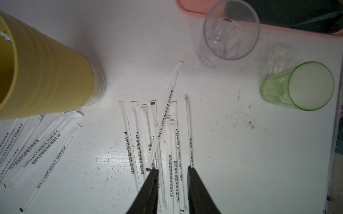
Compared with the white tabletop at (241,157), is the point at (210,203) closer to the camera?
yes
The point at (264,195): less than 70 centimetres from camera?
yes
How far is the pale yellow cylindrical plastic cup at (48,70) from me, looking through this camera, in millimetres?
Roughly 138 millimetres from the viewpoint.
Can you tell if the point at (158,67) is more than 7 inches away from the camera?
yes
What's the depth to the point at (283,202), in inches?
Depth: 11.0 inches.
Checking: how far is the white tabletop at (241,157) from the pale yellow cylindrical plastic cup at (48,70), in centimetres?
Just about 36.3 centimetres.
